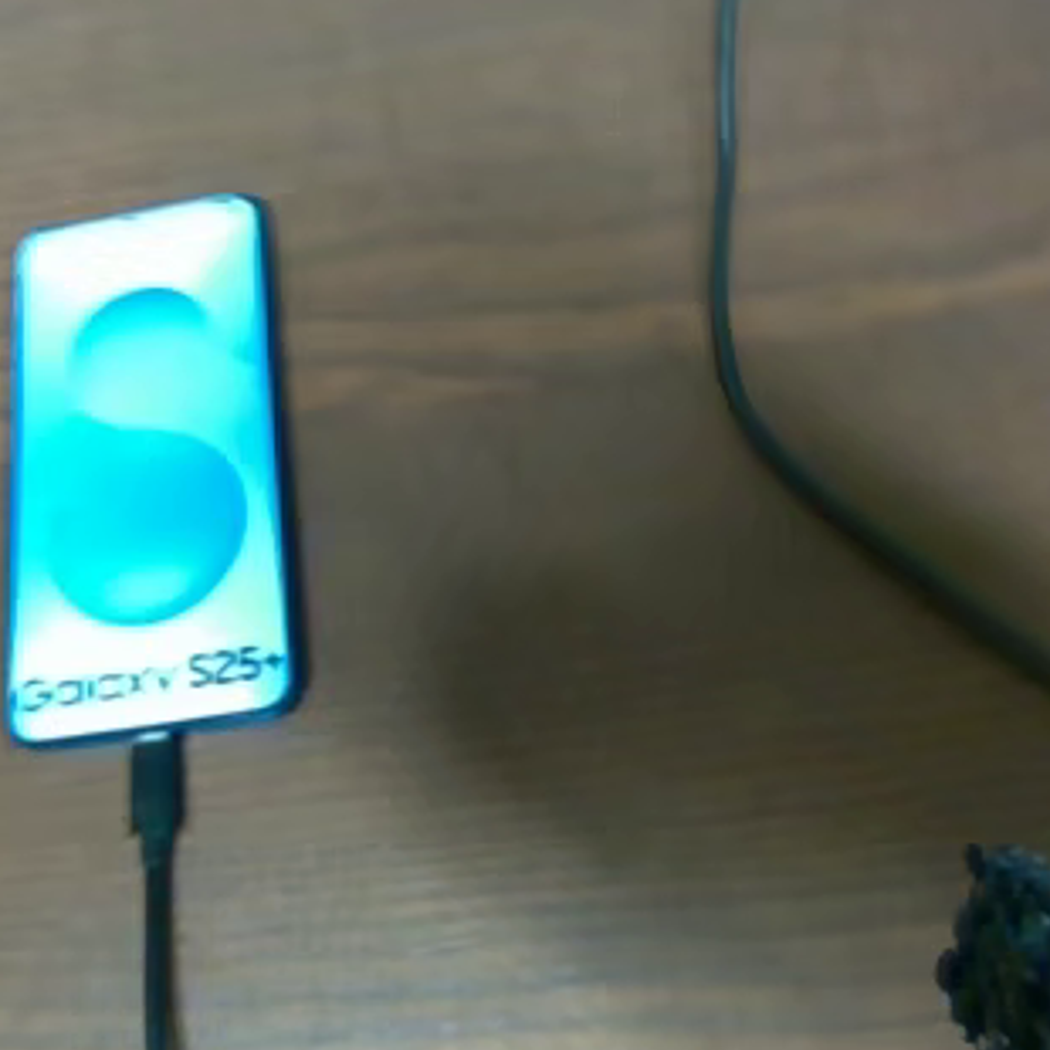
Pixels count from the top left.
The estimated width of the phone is 76 mm.
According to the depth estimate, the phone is 278 mm from the camera.
